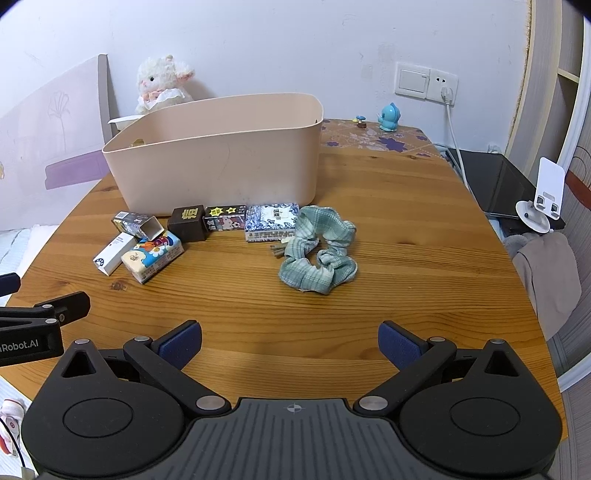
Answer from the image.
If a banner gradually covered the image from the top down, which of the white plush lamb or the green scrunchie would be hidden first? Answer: The white plush lamb
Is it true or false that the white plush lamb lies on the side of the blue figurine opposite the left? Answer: False
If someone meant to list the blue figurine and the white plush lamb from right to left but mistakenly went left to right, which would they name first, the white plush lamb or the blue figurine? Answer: The white plush lamb
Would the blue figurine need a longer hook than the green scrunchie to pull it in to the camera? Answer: Yes
